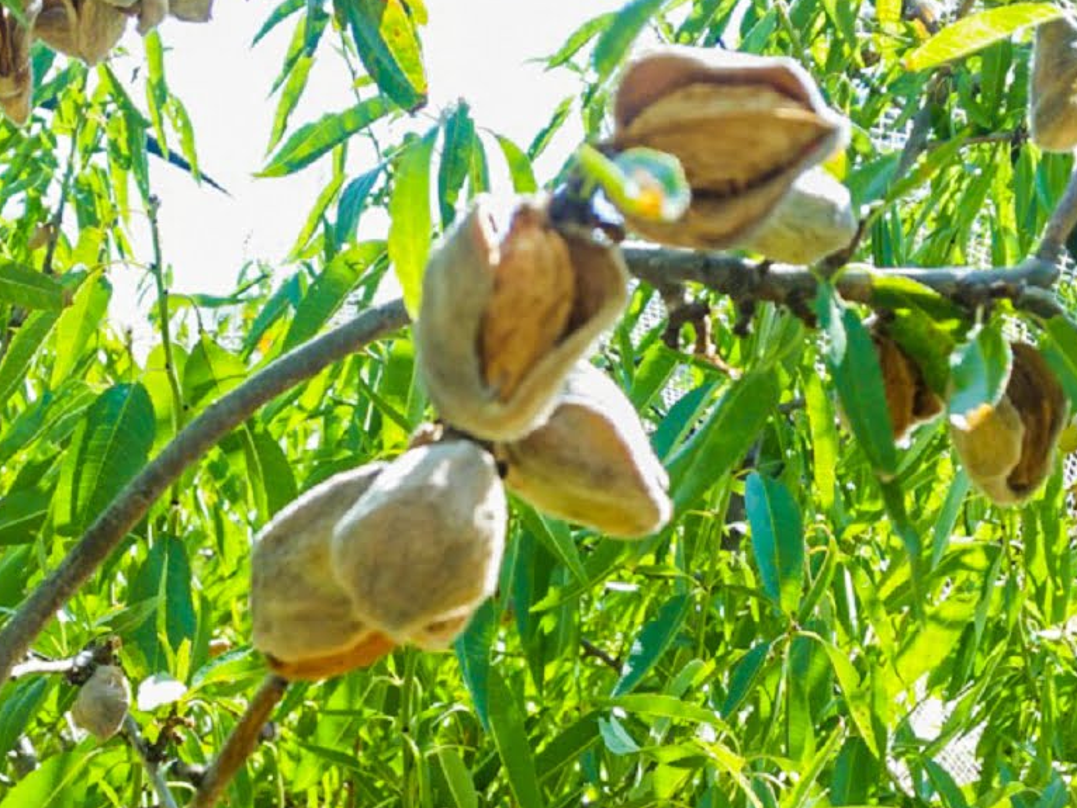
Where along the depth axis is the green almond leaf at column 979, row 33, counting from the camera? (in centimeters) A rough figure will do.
About 67 centimeters.
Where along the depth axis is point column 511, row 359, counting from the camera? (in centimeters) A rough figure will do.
About 51 centimeters.
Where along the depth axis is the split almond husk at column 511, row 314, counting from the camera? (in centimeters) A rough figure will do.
About 51 centimeters.
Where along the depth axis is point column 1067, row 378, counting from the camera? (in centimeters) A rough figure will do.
About 63 centimeters.
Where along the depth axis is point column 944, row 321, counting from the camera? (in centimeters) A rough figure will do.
About 62 centimeters.
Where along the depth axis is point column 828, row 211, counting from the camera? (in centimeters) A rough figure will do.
About 57 centimeters.
